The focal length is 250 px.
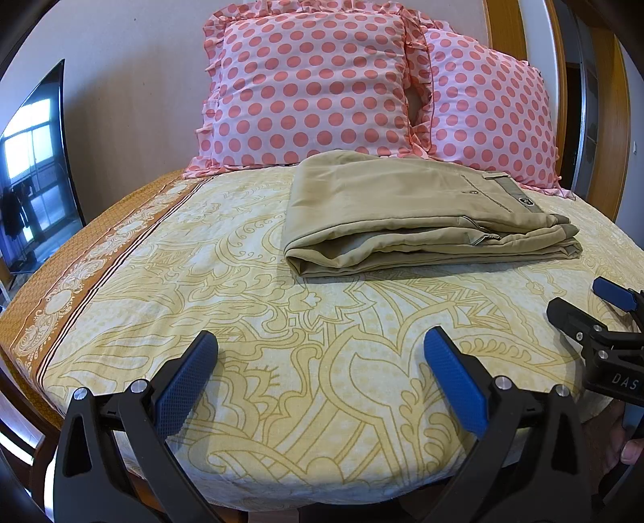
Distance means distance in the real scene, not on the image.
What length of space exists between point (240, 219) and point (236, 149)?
276 mm

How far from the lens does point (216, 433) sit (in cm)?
7.8

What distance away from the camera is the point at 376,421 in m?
0.084

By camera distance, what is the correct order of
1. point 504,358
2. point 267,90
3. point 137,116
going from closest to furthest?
point 504,358 → point 267,90 → point 137,116

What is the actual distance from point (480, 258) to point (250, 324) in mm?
169

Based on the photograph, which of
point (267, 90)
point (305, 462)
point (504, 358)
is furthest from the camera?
point (267, 90)

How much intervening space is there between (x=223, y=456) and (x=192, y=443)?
0.015 m

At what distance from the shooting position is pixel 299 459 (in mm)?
71

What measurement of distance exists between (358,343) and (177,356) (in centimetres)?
9.4

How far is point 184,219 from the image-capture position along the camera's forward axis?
0.245 m

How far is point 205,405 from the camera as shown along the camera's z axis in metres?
0.088

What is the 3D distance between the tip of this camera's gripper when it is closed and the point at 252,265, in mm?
71

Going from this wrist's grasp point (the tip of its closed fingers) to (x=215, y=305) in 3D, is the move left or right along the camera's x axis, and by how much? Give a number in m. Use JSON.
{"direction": "left", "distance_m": 0.064}

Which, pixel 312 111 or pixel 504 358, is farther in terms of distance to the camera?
pixel 312 111

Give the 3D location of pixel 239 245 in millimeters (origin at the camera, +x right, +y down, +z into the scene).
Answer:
(-67, -15, 195)

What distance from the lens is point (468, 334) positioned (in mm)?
115

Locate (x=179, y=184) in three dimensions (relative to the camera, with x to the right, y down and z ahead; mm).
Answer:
(-251, -141, 372)

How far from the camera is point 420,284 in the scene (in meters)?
0.152

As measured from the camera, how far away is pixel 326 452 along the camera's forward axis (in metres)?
0.074

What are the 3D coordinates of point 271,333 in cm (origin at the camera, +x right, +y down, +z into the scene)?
(-2.6, 3.6, 12.4)

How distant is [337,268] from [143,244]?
0.200m

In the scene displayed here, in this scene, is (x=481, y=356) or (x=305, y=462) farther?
(x=481, y=356)

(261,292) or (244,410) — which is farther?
(261,292)

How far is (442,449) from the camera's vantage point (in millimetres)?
70

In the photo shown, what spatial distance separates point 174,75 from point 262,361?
0.704m

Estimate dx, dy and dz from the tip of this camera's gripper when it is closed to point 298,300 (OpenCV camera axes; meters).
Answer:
(-0.013, -0.013, 0.013)

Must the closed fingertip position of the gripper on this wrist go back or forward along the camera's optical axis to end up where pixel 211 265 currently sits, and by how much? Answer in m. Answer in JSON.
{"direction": "forward", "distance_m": 0.042}
